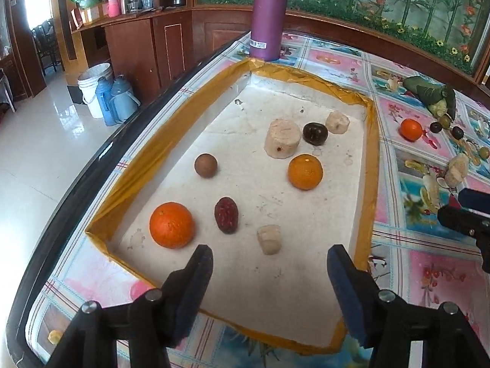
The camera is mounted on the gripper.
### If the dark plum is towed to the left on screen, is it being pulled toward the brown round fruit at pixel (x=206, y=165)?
yes

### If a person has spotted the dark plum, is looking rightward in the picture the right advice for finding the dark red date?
no

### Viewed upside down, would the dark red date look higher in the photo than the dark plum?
yes

